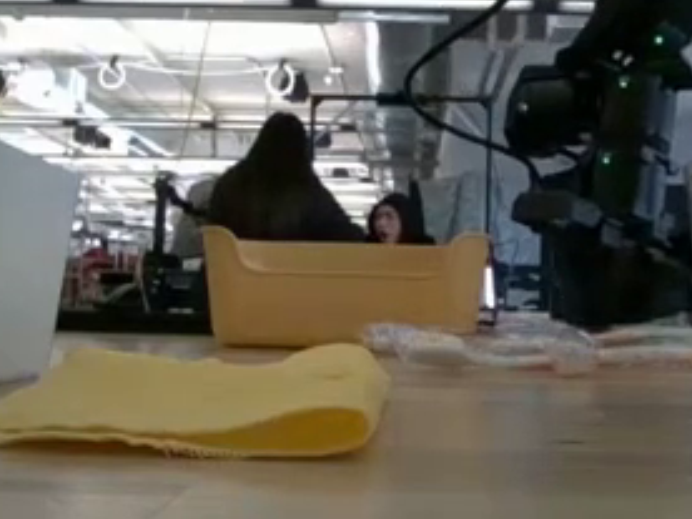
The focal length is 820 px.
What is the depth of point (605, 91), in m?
0.616
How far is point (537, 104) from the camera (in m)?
0.648
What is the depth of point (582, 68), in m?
0.638
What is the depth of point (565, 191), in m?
0.539
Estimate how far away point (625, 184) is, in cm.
58.8
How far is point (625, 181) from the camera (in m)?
0.588
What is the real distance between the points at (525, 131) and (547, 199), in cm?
13.0
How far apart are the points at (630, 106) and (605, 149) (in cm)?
3.6
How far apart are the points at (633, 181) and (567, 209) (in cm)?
8.1
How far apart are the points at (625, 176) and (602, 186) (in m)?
0.017
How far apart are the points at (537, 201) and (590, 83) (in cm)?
13.9
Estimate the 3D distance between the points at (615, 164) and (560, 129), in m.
0.064
